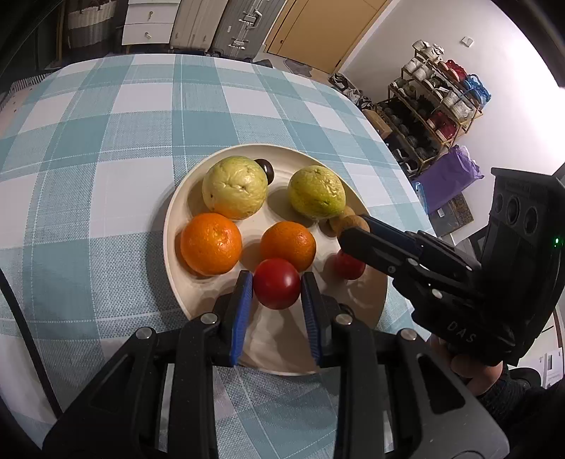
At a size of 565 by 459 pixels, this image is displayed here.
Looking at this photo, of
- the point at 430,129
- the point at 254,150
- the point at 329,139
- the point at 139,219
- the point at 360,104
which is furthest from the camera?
the point at 360,104

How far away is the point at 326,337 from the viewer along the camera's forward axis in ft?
0.231

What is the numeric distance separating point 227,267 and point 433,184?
5.622 ft

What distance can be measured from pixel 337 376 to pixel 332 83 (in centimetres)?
232.2

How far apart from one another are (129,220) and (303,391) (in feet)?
0.680

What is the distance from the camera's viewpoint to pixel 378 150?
419 millimetres

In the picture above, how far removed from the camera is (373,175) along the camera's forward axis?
35.3 centimetres

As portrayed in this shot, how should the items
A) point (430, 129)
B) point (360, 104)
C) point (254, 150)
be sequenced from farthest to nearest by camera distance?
point (360, 104) > point (430, 129) > point (254, 150)

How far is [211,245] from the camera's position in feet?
0.451

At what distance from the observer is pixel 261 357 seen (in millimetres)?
132

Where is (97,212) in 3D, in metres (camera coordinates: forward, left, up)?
(0.140, 0.154, 0.008)

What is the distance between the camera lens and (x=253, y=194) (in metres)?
0.161

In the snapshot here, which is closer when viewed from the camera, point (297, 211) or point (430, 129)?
point (297, 211)

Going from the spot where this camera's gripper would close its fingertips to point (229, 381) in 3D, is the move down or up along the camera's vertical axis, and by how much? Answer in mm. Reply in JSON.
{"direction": "down", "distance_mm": 85}

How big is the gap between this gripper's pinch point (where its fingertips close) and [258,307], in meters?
0.049

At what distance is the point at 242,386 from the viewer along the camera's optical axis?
0.423ft

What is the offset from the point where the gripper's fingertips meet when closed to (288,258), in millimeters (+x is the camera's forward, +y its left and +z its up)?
(27, -9, 8)

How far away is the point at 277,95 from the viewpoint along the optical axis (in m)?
0.347

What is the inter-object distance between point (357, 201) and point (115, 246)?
0.832 ft

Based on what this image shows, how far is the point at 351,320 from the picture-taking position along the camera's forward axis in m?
0.075

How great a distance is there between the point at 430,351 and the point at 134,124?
307mm

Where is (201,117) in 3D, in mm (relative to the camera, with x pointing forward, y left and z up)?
(243, 96, 135)

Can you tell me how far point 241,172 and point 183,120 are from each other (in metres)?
0.145

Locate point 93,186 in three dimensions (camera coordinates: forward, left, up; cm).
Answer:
(14.6, 17.0, 3.3)

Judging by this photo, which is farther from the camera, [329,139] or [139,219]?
[329,139]

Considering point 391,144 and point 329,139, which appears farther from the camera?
point 391,144

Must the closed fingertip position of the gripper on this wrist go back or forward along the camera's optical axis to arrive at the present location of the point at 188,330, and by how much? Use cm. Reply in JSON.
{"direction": "back", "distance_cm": 6.3}
